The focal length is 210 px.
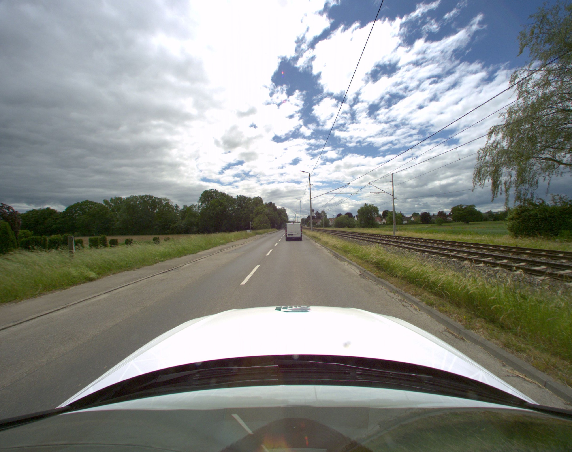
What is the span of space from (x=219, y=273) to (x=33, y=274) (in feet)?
17.0

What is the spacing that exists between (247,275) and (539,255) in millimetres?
12274

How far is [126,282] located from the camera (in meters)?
6.85

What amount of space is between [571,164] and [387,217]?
120 ft

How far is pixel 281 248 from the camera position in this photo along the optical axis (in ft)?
50.0

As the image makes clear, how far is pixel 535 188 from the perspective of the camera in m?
16.5

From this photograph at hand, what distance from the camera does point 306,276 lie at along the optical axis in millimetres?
6567

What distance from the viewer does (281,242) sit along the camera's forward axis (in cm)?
2159

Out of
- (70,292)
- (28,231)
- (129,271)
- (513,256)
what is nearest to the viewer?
(70,292)

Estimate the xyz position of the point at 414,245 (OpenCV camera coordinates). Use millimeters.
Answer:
(8947, 1457, 15412)

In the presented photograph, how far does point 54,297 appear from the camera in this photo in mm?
5524

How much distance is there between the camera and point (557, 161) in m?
16.3

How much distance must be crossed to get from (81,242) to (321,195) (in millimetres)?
25224

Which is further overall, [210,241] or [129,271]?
[210,241]

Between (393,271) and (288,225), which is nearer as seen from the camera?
(393,271)

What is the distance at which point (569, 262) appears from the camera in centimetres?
769

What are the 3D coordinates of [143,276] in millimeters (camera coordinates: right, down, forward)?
(-5262, 1838, 7716)

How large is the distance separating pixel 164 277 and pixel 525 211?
88.7 feet

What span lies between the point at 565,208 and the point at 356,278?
2134 centimetres

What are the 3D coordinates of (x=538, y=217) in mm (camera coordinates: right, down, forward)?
(20186, -585, 17400)

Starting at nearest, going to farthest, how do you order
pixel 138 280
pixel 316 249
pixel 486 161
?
pixel 138 280 < pixel 316 249 < pixel 486 161

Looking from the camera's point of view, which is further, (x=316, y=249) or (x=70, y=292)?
(x=316, y=249)

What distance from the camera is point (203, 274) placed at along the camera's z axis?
24.7 ft
